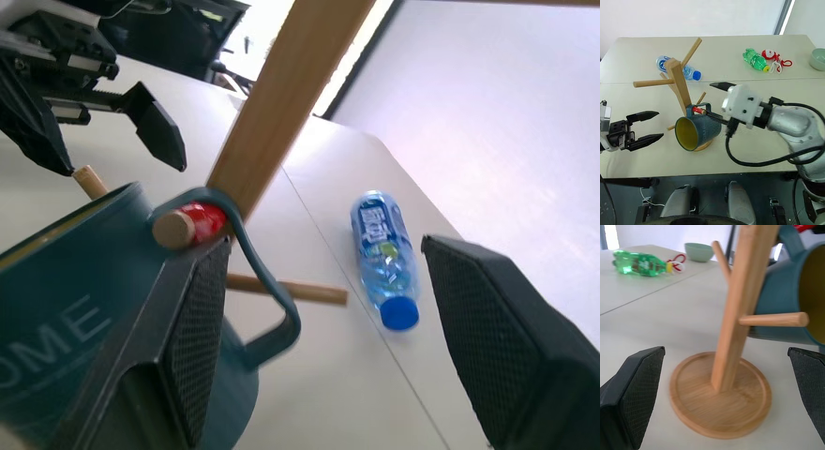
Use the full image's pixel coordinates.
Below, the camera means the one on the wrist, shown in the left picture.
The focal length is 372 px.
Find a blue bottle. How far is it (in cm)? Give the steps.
Pixel: (385, 255)
Edge pixels: (358, 266), (414, 256)
Size in pixels = √((414 - 358)² + (266 - 256)²) = 57 px
True size ≈ 6.4 cm
Distance = focal length × true size / size in pixels = 372 × 6.4 / 57 = 41.8 cm
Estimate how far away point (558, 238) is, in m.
0.75
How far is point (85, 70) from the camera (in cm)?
21.7
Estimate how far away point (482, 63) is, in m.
0.90
